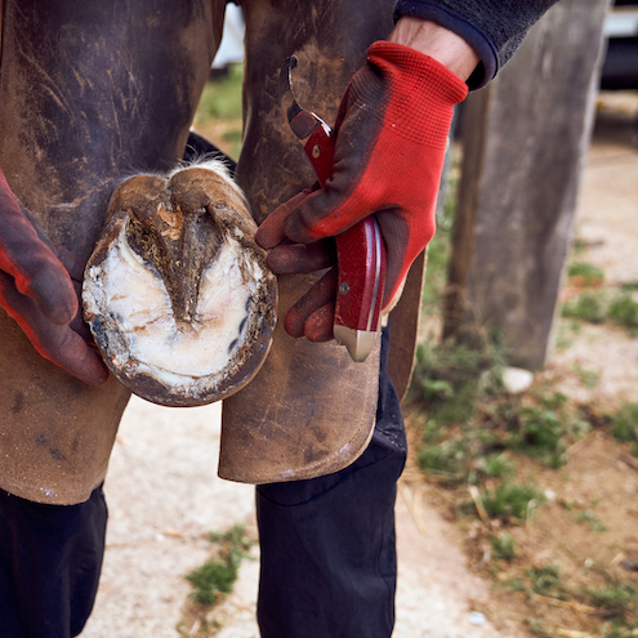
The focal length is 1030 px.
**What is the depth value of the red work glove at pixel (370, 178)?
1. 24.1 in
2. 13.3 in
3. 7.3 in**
1

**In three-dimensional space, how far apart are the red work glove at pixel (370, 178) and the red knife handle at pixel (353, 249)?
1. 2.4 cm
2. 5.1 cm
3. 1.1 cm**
2

